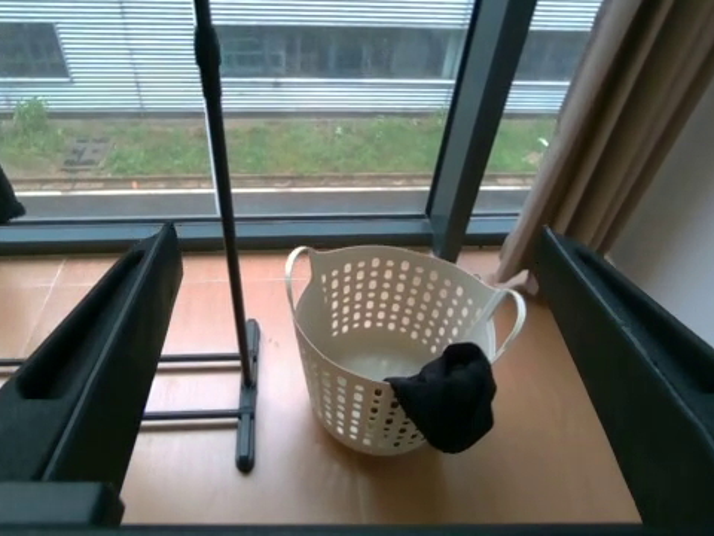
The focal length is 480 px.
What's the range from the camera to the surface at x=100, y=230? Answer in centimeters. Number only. 144.6
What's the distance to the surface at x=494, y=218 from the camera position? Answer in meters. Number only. 1.641
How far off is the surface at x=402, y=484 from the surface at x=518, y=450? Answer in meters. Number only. 0.288
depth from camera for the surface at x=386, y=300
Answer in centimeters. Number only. 120.5
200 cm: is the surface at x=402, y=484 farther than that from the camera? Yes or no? No
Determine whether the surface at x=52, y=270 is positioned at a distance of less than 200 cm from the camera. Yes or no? Yes
